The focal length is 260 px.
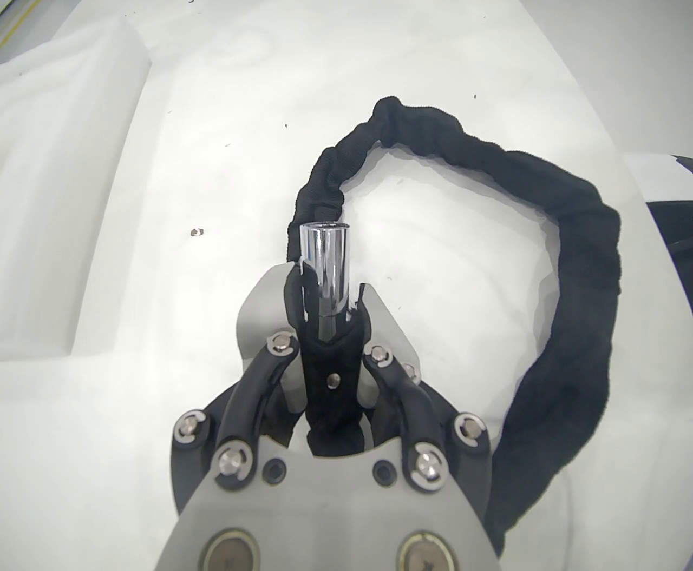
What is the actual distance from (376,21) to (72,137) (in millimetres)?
274

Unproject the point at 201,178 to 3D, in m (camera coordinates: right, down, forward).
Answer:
(-0.094, -0.081, 0.184)

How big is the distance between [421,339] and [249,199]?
139 millimetres

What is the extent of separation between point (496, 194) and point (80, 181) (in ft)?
0.917

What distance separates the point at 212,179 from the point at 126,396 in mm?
148

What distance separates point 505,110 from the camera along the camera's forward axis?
175 millimetres

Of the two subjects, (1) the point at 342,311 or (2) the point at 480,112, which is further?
(2) the point at 480,112

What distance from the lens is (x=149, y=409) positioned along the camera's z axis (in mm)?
134

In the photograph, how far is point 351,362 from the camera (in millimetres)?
106

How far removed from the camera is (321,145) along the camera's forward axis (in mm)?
182

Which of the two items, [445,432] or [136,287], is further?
[136,287]

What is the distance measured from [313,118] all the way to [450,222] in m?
0.129

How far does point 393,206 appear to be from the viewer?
15.9 centimetres

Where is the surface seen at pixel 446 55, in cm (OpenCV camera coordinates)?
(9.5, -19.3, 20.1)

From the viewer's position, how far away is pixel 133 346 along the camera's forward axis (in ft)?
0.483

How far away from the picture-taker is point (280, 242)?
15.9cm

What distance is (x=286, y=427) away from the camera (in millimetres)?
85

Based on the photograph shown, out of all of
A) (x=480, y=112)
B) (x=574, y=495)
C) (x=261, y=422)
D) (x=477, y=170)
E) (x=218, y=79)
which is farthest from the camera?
(x=218, y=79)

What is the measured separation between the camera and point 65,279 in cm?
15.7

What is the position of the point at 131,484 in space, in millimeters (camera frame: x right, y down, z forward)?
(-102, 99, 122)

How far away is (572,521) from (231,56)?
40.0 cm

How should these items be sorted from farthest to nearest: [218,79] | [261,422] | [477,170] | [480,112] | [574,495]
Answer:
1. [218,79]
2. [480,112]
3. [477,170]
4. [574,495]
5. [261,422]

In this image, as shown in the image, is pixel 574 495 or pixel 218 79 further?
pixel 218 79
